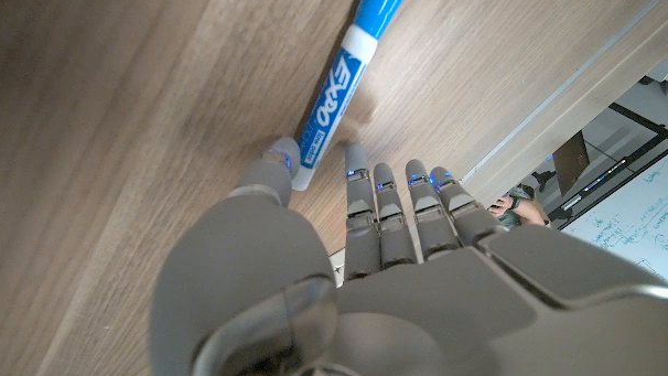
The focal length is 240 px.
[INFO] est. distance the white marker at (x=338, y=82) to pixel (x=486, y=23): 118 mm
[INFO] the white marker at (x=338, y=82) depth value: 123 mm
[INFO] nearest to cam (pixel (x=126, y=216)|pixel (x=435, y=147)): pixel (x=126, y=216)
